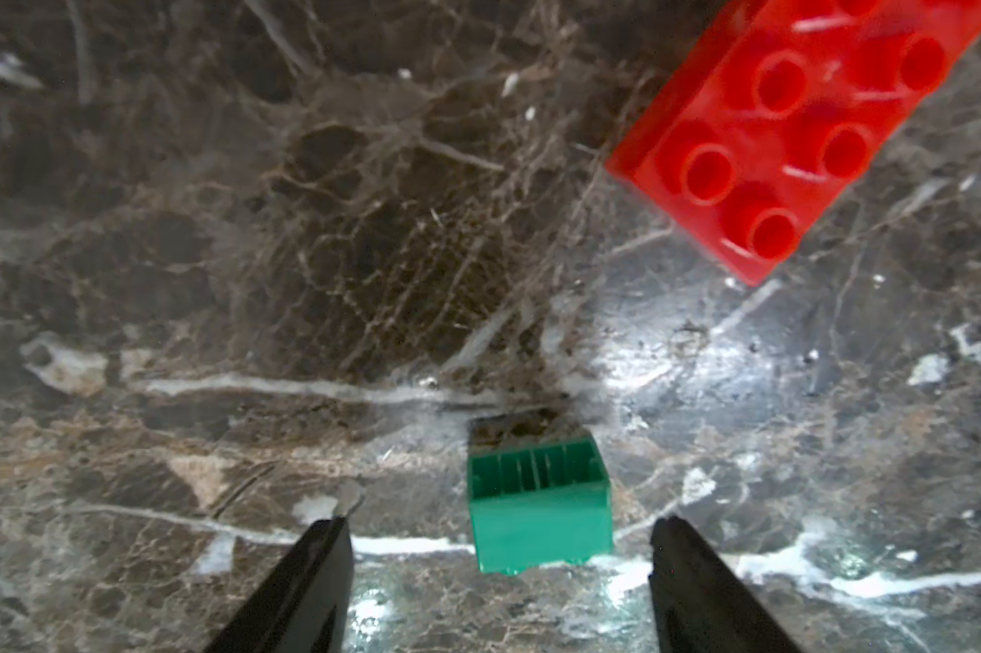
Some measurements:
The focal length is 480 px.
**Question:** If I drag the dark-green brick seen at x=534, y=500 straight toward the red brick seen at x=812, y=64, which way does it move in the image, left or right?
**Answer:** right

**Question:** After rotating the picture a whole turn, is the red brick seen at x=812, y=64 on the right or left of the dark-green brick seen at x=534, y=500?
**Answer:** right

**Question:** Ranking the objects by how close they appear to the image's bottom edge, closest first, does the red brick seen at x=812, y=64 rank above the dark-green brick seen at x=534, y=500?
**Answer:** no

